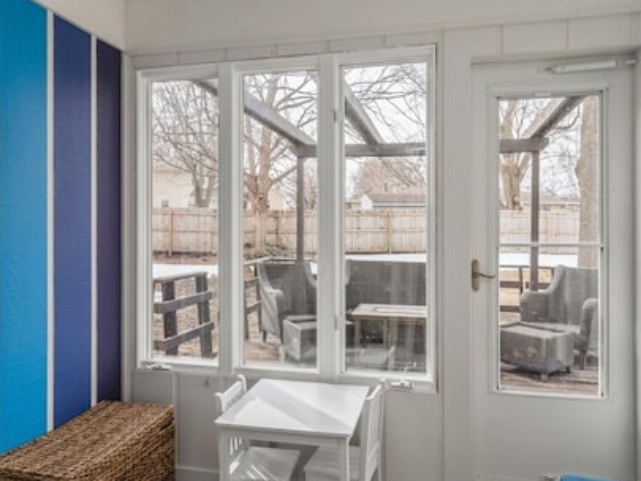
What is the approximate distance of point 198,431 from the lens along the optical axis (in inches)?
114

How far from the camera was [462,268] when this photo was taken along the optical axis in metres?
2.56

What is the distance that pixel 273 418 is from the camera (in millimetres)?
2115

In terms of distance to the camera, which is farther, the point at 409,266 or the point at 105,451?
the point at 409,266

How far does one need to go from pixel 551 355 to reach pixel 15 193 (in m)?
2.67

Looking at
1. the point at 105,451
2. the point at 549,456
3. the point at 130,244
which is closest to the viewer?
the point at 105,451

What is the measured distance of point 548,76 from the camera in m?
2.62

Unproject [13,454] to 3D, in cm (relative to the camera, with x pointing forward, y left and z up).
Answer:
(214, 129, -90)

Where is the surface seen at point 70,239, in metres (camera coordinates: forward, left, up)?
(2.63, 1.26, 0.00)

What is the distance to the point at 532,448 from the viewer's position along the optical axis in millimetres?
2581

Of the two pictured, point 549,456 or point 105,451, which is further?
point 549,456

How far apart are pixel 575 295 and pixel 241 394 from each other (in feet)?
5.73

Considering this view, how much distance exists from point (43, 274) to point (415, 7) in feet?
7.29

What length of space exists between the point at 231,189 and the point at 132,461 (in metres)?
1.46

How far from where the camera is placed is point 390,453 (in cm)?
261

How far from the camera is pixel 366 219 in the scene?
2.76 meters

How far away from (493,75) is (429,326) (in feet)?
4.37

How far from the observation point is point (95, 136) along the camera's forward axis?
9.29ft

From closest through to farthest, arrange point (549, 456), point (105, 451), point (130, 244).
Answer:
point (105, 451) < point (549, 456) < point (130, 244)

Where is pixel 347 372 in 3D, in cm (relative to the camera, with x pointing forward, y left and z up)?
(275, -15, -72)

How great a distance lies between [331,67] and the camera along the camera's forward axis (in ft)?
9.13

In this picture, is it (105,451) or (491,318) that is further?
(491,318)

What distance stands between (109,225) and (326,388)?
59.9 inches
